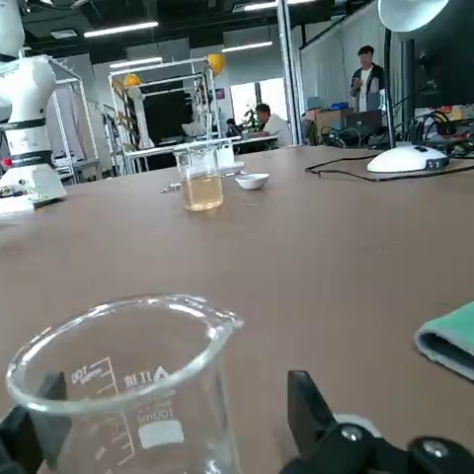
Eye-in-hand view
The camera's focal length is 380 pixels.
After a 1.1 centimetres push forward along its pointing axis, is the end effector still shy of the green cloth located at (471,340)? Yes.
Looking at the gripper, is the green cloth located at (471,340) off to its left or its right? Right, judging by the image.
